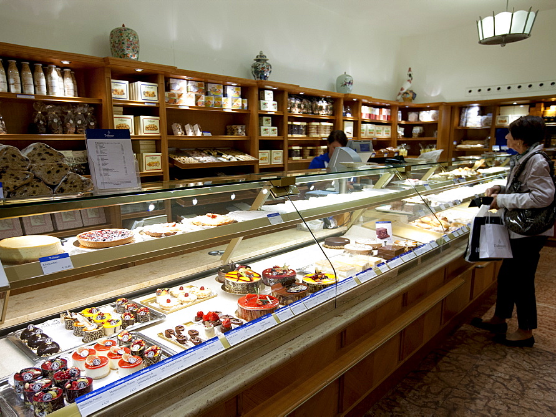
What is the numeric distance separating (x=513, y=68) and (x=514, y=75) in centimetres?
14

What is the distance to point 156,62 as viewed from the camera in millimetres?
5194

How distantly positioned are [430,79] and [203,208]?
27.3 ft

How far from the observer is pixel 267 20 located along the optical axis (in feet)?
20.9

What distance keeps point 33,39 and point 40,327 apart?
3.54m

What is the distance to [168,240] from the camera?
5.98ft

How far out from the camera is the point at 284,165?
6.43 metres

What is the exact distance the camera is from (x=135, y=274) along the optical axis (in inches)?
97.0

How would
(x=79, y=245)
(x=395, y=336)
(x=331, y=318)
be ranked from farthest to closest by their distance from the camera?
1. (x=395, y=336)
2. (x=331, y=318)
3. (x=79, y=245)

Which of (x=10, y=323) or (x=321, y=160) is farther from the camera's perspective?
(x=321, y=160)

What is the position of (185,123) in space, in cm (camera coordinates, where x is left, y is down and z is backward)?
(126, -116, -546)

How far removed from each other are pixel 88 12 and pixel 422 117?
664 cm

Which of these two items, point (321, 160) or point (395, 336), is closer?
point (395, 336)

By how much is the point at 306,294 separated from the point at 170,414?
1.00 metres

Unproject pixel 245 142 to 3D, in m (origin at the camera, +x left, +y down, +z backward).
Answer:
(0.48, -1.00, -5.97)

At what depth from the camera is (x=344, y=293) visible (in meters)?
2.26

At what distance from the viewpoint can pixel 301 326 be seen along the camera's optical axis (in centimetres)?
199

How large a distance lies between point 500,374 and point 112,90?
14.7 feet

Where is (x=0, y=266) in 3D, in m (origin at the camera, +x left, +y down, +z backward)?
(0.91, 0.19, -1.33)

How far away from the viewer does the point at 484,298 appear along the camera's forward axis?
4.38 metres

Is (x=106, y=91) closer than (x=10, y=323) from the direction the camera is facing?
No

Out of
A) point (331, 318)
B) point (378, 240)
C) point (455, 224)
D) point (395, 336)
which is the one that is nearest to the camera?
point (331, 318)

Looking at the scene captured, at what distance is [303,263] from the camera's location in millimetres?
2728
